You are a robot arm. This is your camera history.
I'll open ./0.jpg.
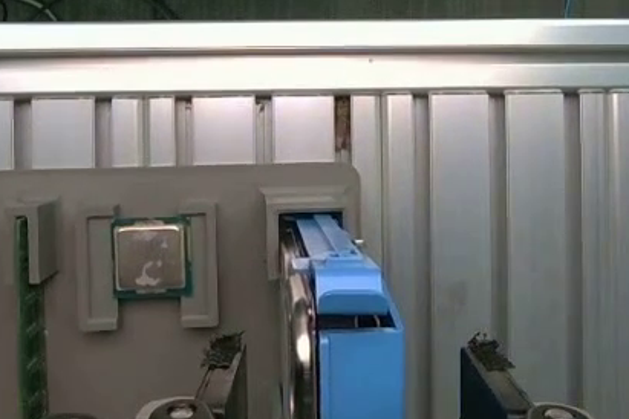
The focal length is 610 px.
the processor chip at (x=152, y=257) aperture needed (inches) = 1.4
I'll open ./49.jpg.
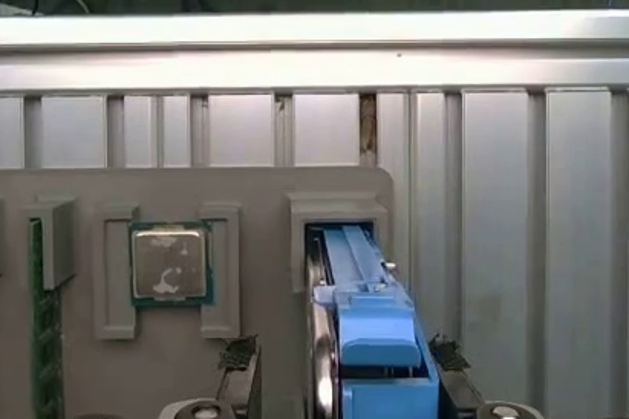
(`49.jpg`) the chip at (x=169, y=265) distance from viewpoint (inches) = 10.5
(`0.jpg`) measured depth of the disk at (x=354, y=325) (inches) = 5.8
